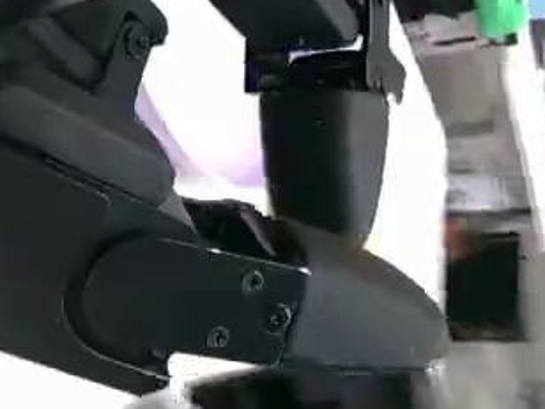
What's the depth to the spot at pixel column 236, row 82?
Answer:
39.6 cm
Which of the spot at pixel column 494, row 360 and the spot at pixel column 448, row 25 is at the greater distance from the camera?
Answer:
the spot at pixel column 494, row 360
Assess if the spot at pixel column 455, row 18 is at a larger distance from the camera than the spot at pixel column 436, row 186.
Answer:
yes
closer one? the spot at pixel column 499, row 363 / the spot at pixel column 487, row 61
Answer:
the spot at pixel column 487, row 61
